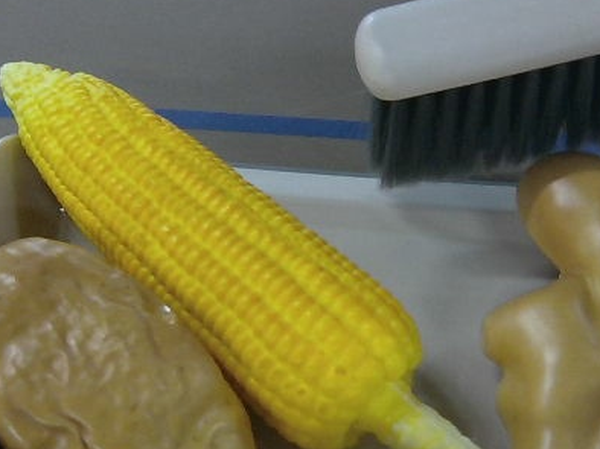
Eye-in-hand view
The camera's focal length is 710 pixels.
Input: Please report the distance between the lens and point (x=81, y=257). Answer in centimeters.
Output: 18.0
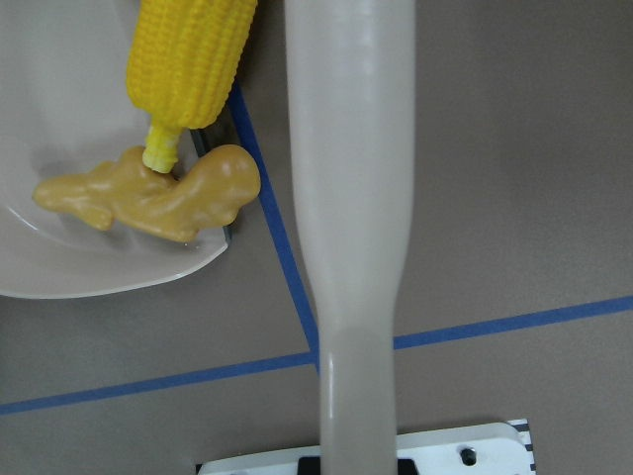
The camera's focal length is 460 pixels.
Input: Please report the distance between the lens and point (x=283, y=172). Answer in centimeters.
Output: 27.7
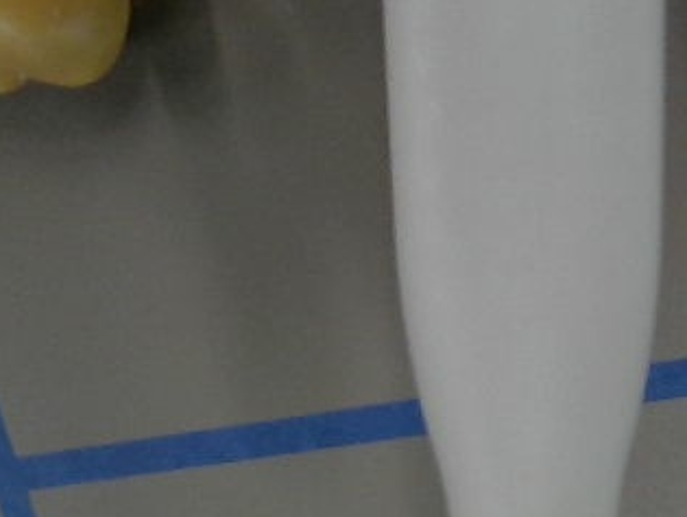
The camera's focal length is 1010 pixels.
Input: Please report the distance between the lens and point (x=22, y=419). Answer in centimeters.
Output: 27.6
